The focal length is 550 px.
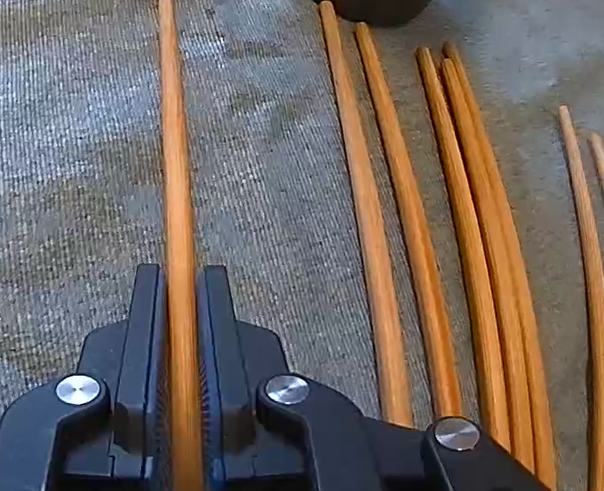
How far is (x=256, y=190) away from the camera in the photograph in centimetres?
15.0

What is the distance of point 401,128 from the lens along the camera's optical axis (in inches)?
7.19

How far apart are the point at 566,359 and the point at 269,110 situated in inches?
5.24

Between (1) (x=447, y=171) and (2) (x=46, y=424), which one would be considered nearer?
(2) (x=46, y=424)

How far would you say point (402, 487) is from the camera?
0.074 metres

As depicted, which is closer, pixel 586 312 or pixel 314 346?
pixel 314 346

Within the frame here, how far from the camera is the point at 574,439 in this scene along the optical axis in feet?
0.536

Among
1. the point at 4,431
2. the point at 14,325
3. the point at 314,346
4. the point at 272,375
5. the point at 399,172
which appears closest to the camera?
the point at 4,431

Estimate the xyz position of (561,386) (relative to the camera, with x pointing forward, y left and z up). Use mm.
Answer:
(169, -90, -51)

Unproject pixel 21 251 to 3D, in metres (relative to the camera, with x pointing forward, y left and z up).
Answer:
(0.119, 0.066, -0.003)

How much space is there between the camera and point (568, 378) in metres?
0.171

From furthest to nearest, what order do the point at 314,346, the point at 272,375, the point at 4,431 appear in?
the point at 314,346 → the point at 272,375 → the point at 4,431

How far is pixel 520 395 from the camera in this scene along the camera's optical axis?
155mm

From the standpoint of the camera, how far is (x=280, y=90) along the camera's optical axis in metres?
0.168

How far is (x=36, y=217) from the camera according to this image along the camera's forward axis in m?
0.123

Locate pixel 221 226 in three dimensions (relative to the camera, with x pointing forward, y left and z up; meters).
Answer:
(0.143, 0.021, 0.005)

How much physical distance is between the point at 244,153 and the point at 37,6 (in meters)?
0.081

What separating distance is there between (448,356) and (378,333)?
0.023m

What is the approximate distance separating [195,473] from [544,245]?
14.3cm

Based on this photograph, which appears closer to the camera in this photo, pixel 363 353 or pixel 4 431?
pixel 4 431

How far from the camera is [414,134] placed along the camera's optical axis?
184mm

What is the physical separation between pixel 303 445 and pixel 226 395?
0.050 feet

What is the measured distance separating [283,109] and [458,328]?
3.40 inches
